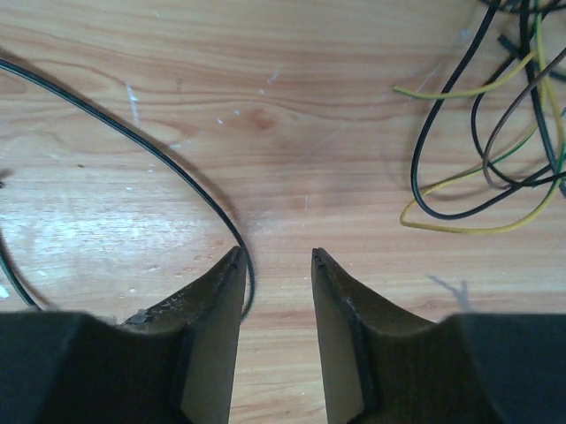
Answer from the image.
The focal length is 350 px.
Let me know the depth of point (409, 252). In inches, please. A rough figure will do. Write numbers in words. seven inches
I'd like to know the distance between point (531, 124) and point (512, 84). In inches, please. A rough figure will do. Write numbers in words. one inch
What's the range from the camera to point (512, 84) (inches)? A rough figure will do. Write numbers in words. six inches
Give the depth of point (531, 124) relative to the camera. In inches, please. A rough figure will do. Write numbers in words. six inches
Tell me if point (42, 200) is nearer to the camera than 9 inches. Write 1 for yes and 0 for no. 1
